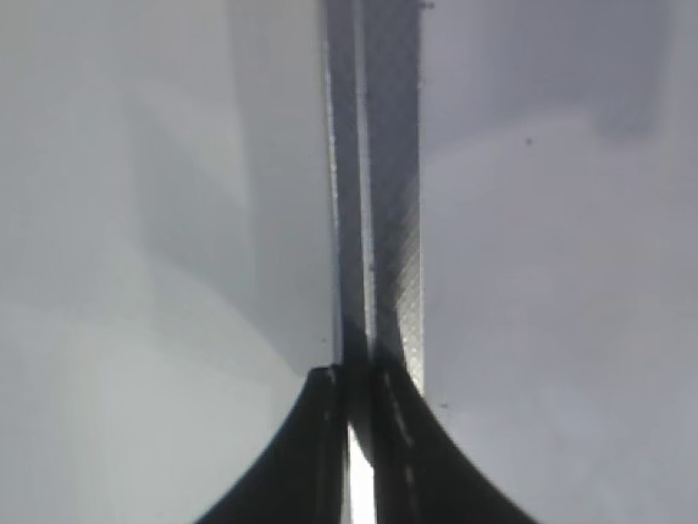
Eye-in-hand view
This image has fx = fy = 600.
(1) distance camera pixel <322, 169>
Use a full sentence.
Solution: From the lens, pixel <322, 169> is about 111 mm away.
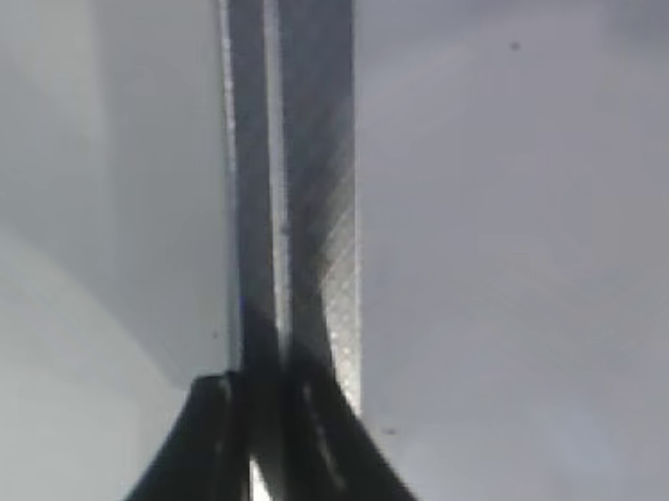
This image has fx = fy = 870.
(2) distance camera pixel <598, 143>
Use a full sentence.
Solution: From the lens, pixel <598, 143> is about 119 mm away.
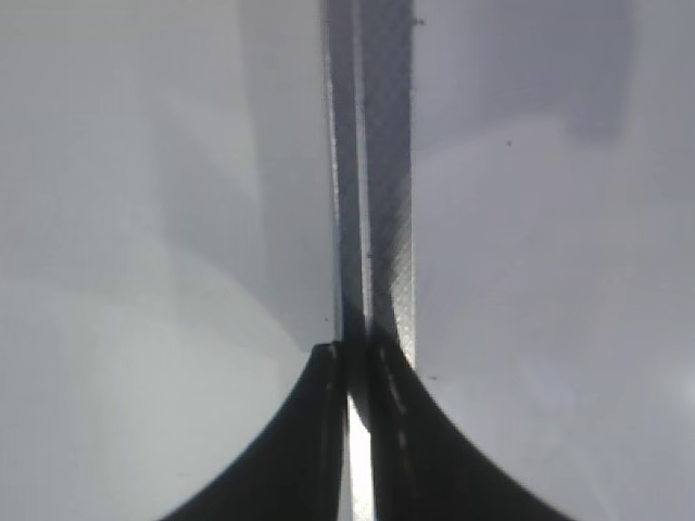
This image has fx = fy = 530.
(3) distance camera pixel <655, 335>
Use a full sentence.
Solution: From the lens, pixel <655, 335> is about 125 mm away.
